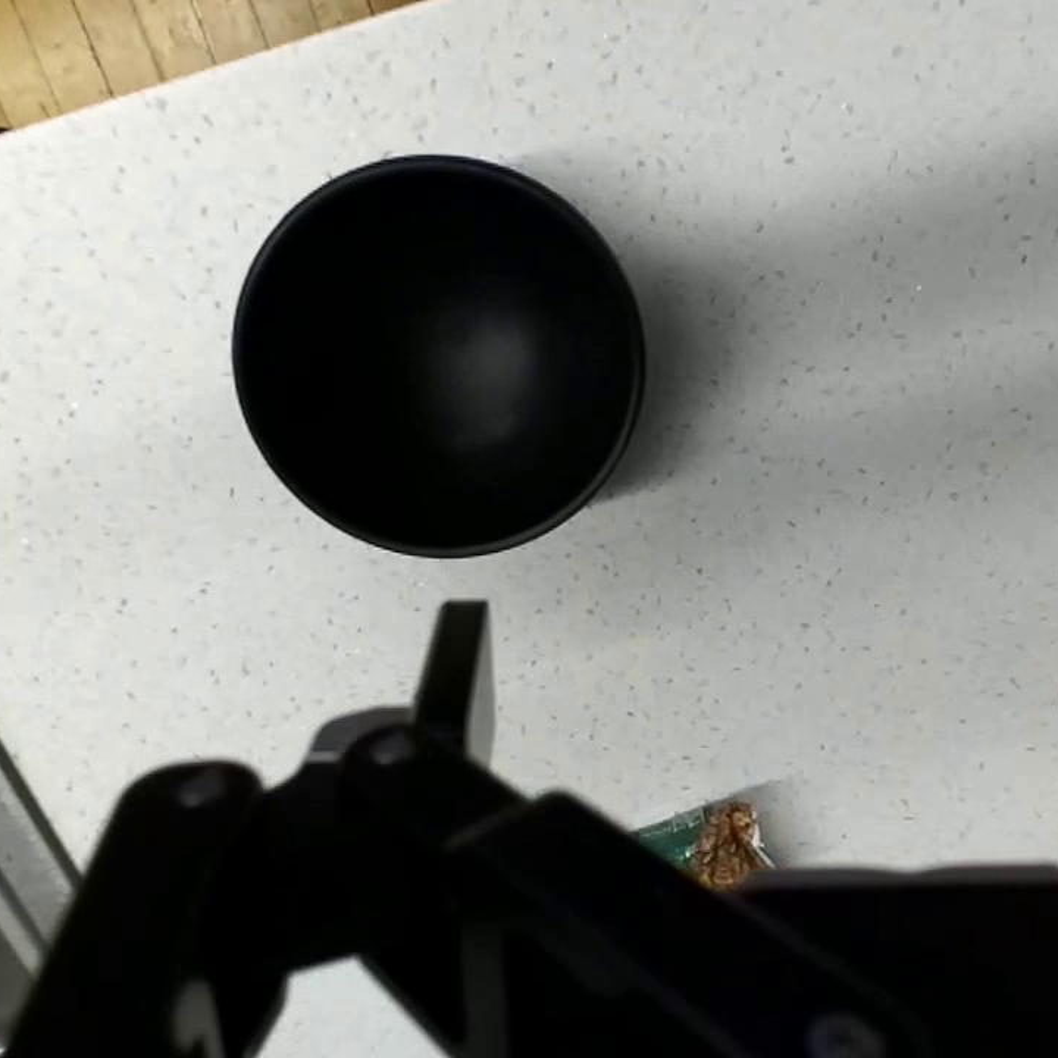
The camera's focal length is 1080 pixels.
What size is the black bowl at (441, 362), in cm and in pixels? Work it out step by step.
Actual size ~ 11.9 cm
Opposite edges: (232, 357), (642, 357)
Size in pixels = 642 - 232 = 410 px
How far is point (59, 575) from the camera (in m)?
0.407
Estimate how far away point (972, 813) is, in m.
0.463
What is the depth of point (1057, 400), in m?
0.392
